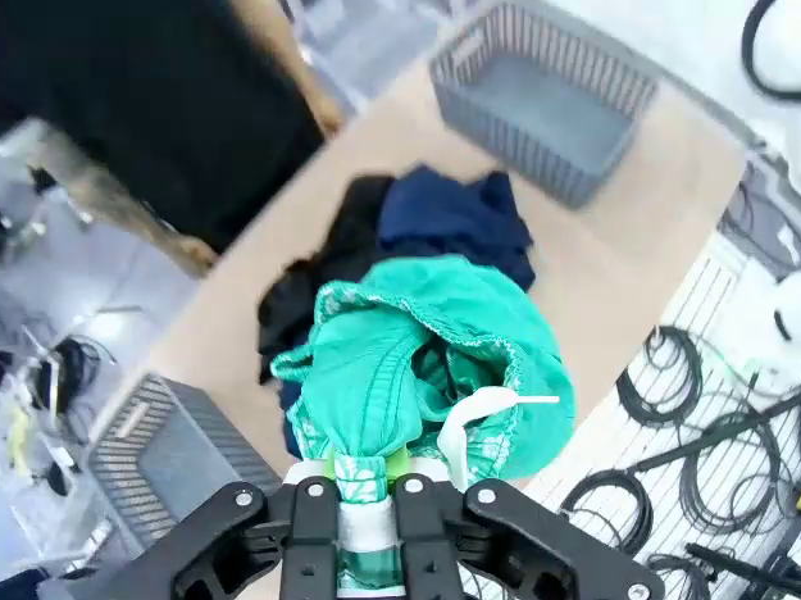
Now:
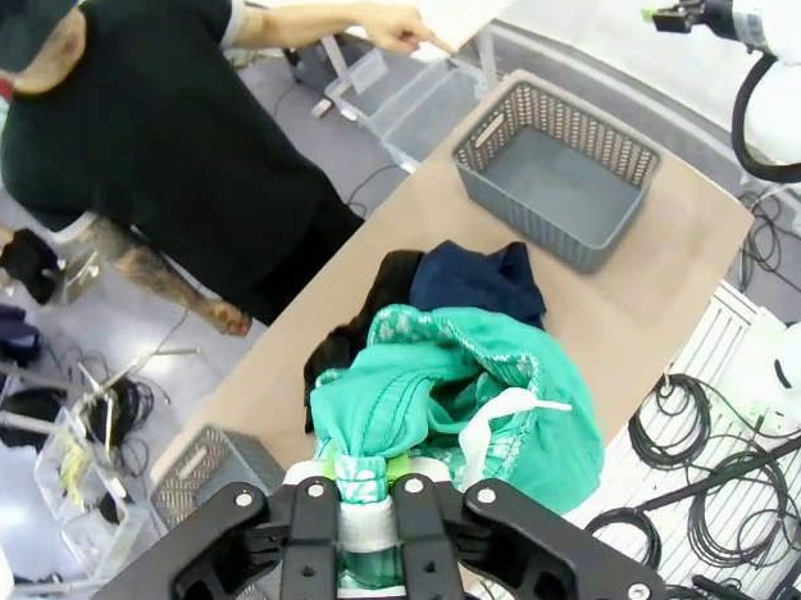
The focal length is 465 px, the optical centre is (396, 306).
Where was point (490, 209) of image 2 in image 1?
[467, 136]
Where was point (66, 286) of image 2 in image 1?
[9, 247]
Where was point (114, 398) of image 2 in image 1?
[59, 360]
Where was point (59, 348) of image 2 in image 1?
[4, 311]
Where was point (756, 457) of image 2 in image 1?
[748, 417]
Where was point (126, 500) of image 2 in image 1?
[73, 469]
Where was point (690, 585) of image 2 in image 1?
[682, 554]
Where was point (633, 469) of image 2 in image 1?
[622, 427]
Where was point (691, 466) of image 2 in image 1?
[682, 424]
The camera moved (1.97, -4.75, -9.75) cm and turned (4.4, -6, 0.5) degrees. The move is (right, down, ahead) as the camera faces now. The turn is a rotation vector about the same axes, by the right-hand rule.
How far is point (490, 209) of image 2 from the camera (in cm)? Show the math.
Match in image 1: (467, 136)
Lens distortion: too large to triangulate
Depth by eye ≈ 81.5 cm
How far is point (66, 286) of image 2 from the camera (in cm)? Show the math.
Match in image 1: (9, 247)
Lens distortion: too large to triangulate
Depth by eye ≈ 250.2 cm
